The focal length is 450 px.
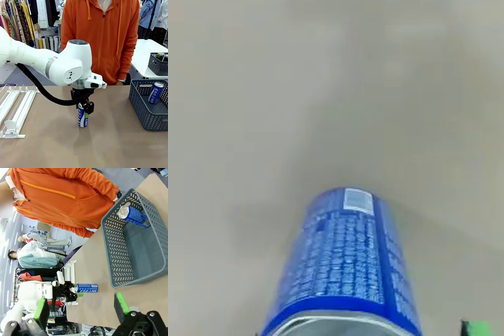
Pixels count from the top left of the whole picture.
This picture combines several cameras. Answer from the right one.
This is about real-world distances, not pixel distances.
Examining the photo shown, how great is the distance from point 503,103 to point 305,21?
109 mm

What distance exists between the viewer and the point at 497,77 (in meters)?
0.221

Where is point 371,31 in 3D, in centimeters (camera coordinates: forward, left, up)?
(21.9, -1.7, 6.8)

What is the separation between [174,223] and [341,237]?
12.9 centimetres

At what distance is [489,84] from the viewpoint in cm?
22.2

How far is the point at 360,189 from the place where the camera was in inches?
9.18

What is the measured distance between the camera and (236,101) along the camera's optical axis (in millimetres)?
228

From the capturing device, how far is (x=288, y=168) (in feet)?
0.770

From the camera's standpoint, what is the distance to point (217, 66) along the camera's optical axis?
0.225 meters

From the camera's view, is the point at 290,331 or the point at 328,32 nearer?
the point at 290,331

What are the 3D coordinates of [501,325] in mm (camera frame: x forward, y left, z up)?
(249, -100, -94)

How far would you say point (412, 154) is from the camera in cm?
23.1

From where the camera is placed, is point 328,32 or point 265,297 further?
point 265,297

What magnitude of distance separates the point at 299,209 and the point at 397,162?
57 millimetres

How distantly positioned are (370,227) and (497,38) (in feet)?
0.404

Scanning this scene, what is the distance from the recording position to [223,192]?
238mm

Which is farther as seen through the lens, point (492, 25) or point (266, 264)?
point (266, 264)

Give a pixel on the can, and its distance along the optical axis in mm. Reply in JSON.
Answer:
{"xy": [345, 275], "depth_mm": 125}
